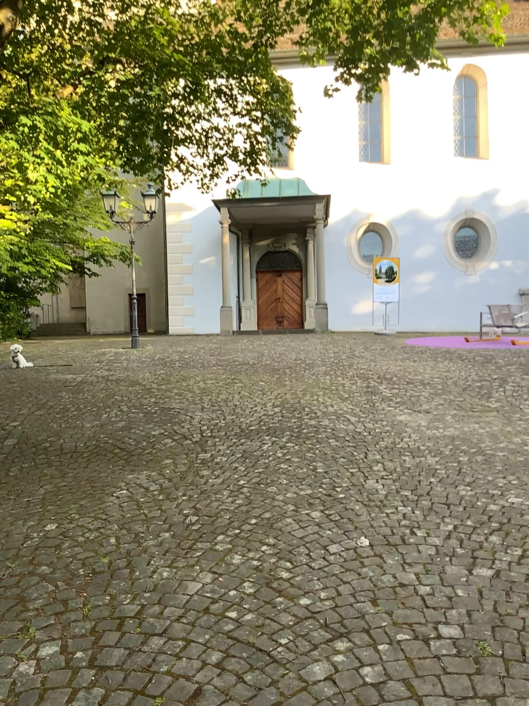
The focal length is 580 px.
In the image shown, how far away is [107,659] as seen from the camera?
6.78 feet

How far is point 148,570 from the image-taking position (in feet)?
8.83

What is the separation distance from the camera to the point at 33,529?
11.0 ft

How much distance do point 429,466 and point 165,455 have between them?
2117 millimetres

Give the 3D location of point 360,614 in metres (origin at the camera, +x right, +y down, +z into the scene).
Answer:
(0.37, 1.03, 2.22)

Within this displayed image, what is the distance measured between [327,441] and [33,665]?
3.06 m

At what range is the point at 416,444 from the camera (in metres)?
4.48

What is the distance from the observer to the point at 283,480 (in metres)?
3.89

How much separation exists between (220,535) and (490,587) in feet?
4.34

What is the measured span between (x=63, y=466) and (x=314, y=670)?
3381 mm

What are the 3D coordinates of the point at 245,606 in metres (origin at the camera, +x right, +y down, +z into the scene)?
(-0.07, 1.04, 2.32)

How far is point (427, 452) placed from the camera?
13.9 ft

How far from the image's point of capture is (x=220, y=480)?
4.00 meters

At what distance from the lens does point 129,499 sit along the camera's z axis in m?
3.73

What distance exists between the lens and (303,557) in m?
2.72

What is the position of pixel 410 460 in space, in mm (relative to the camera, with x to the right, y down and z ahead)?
(1029, 806, 4090)

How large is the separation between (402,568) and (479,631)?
52cm
